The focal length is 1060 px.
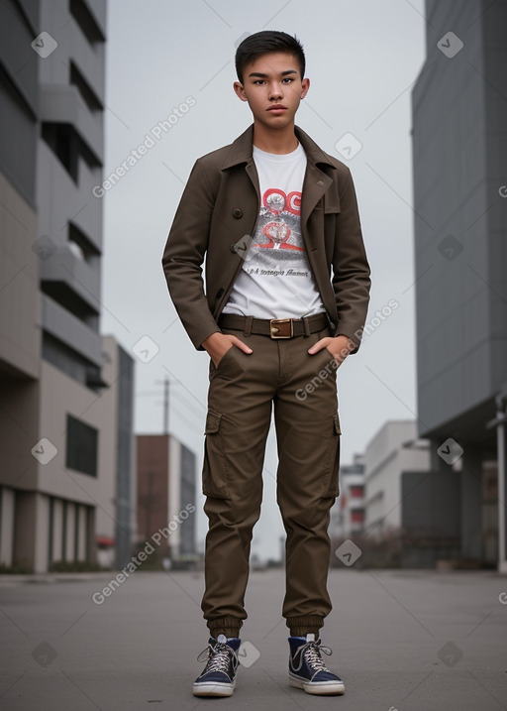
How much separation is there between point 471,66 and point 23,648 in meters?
33.4

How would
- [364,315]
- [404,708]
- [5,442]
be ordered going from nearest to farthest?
1. [404,708]
2. [364,315]
3. [5,442]

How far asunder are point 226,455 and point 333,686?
823 mm

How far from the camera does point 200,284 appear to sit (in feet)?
12.3

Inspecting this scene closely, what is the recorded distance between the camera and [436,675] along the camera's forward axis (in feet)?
12.9

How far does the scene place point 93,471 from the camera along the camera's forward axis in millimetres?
45625

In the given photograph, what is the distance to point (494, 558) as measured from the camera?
39719 millimetres

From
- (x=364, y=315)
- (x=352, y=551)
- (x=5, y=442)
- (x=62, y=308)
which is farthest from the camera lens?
(x=62, y=308)

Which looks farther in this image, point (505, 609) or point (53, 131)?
point (53, 131)

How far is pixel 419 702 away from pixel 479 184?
3238cm

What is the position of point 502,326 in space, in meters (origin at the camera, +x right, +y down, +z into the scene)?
(7.71, -0.89, 32.75)

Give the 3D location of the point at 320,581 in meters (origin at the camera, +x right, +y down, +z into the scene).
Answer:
(0.23, 0.77, 3.62)

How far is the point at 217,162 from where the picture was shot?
3775 mm

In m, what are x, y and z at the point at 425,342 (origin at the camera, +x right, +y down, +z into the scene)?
(6.93, -0.52, 42.69)

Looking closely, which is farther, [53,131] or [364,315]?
[53,131]

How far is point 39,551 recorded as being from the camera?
34719 millimetres

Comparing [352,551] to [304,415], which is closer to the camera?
[304,415]

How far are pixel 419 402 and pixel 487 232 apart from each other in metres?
12.9

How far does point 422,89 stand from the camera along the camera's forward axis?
43.6 meters

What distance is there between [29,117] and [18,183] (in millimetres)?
2873

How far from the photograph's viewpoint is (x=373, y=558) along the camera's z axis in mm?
51375

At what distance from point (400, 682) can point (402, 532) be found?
41655 mm

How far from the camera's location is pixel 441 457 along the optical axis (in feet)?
148
